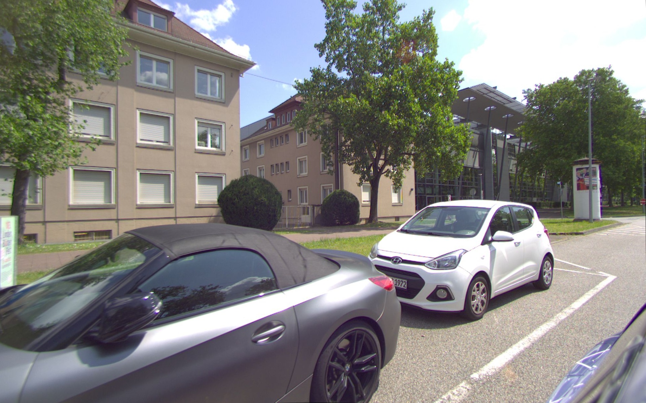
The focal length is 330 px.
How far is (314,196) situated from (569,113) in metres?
33.8

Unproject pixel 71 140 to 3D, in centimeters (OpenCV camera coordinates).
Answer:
(-1152, -259, 1559)

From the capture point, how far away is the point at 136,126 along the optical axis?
20.3 m

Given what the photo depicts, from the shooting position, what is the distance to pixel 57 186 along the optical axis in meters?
17.7

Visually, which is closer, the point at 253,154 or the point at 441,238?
the point at 441,238

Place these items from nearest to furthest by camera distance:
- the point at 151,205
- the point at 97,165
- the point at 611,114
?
the point at 97,165
the point at 151,205
the point at 611,114

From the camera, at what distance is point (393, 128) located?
63.0 ft

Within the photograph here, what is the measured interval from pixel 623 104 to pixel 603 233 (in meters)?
35.6

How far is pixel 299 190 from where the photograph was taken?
3468 centimetres

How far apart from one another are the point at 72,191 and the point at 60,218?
4.94 ft

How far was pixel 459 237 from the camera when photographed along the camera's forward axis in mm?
4482

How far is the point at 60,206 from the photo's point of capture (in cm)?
1777

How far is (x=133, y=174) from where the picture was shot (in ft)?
65.9

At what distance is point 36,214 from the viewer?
1716cm

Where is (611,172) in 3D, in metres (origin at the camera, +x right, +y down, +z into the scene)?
(34.53, -2.81, 39.34)

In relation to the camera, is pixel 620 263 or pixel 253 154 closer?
pixel 620 263

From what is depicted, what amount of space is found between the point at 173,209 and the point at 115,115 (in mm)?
6275

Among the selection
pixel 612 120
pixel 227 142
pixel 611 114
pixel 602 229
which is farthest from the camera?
pixel 611 114

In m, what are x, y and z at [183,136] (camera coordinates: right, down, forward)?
(-8.95, -3.88, 22.08)

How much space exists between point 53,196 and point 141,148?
5094 millimetres

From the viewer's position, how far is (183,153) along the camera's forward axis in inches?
868

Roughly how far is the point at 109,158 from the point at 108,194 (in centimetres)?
203

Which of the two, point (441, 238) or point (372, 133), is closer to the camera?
point (441, 238)
